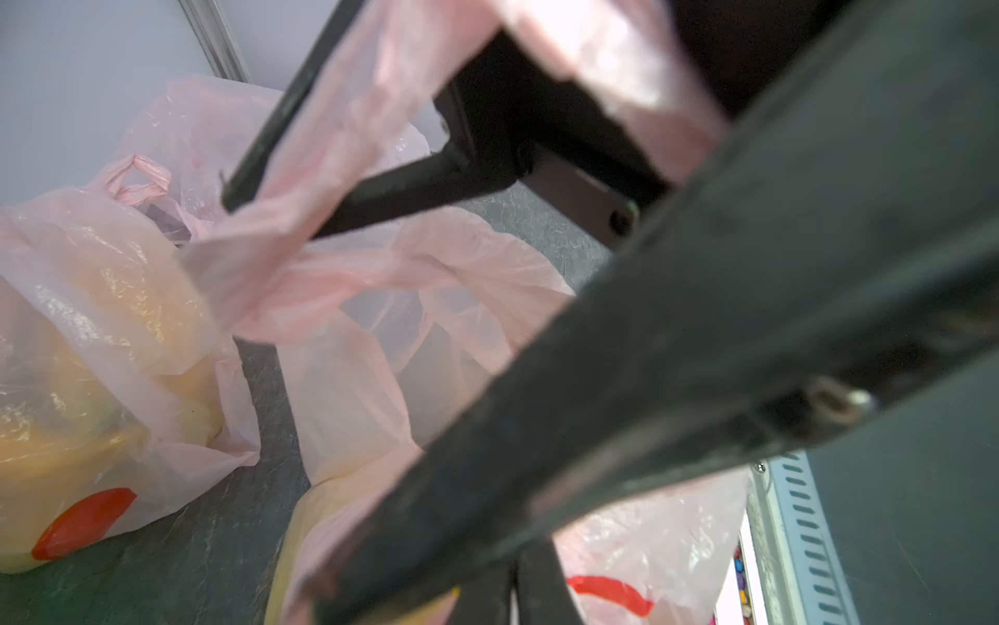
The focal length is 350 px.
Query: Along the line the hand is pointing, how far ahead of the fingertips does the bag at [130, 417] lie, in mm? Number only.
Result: 110
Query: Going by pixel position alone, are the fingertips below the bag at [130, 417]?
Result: yes
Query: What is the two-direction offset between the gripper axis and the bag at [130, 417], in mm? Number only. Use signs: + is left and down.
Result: (+242, +74)
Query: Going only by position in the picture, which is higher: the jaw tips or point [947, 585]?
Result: the jaw tips
